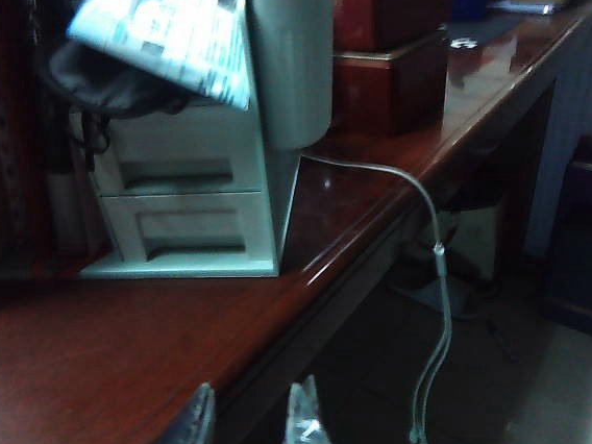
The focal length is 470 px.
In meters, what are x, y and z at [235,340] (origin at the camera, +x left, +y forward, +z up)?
(0.038, 0.299, -0.074)

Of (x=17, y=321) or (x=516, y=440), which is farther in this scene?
(x=516, y=440)

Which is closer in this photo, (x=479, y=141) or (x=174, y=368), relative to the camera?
(x=174, y=368)

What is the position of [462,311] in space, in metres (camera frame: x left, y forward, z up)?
(-0.463, 1.334, -0.248)

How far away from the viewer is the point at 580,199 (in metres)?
1.182

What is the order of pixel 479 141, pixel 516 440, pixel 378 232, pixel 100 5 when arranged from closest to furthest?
1. pixel 100 5
2. pixel 378 232
3. pixel 479 141
4. pixel 516 440

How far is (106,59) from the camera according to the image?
289mm

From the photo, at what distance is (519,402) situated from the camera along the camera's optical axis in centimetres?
110.7

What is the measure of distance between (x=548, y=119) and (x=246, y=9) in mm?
1152

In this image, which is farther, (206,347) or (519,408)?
(519,408)

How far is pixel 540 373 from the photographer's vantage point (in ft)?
3.829

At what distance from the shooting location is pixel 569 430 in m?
1.036

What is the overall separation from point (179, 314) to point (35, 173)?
145 mm

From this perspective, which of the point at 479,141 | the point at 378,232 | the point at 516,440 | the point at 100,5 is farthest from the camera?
the point at 516,440

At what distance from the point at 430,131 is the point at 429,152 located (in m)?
0.057

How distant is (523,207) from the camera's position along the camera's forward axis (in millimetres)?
1295

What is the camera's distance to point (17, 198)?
356mm

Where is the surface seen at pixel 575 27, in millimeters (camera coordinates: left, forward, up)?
(-528, 895, 367)

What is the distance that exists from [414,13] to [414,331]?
990mm

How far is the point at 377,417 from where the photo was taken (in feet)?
3.686

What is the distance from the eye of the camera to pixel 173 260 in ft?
1.181

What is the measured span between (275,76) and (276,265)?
134 mm

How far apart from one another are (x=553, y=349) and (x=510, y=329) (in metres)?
0.111
